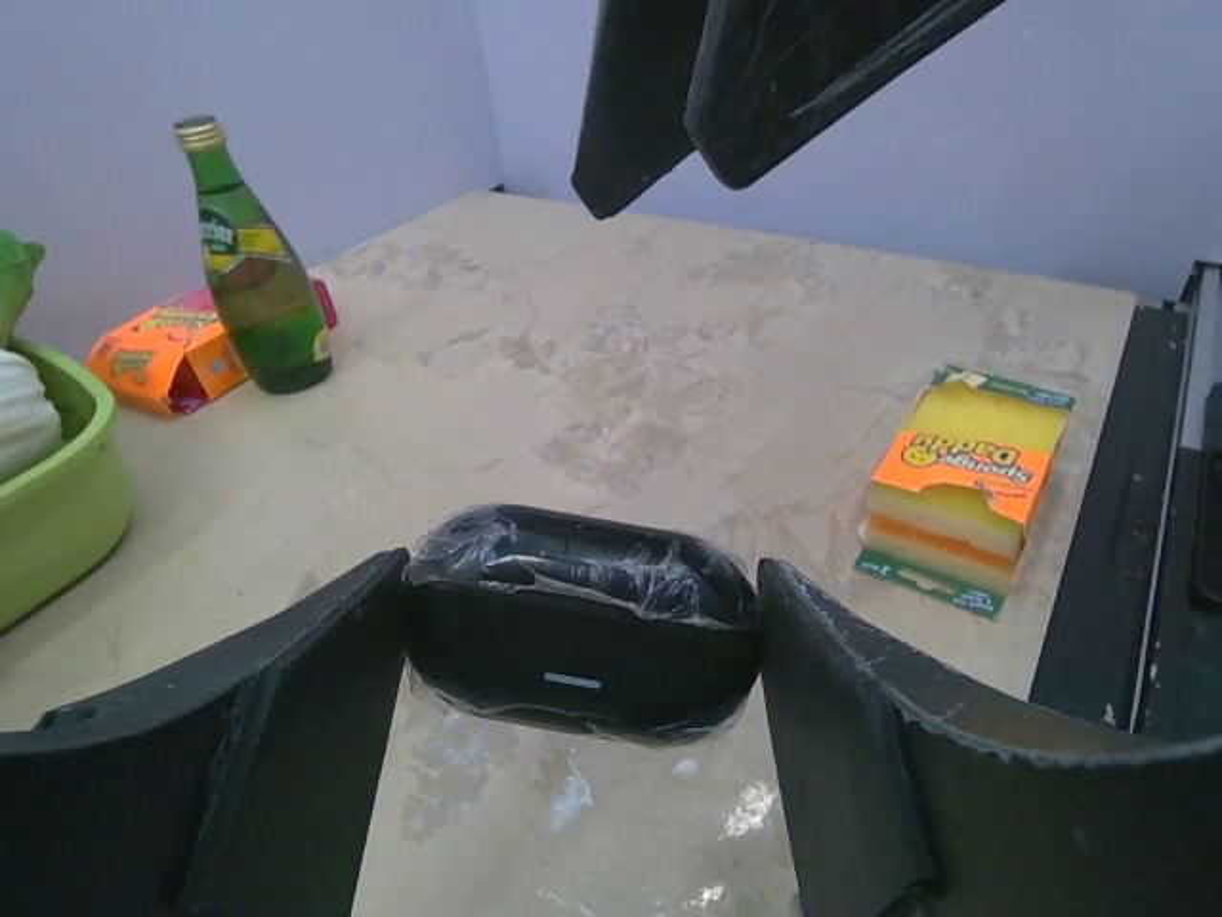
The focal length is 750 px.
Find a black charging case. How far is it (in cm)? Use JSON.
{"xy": [548, 619], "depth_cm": 12.7}
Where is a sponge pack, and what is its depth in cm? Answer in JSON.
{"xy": [961, 478], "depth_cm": 34.7}
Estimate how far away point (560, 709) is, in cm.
13.0
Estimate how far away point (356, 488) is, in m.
0.46
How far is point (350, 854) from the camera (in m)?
0.12
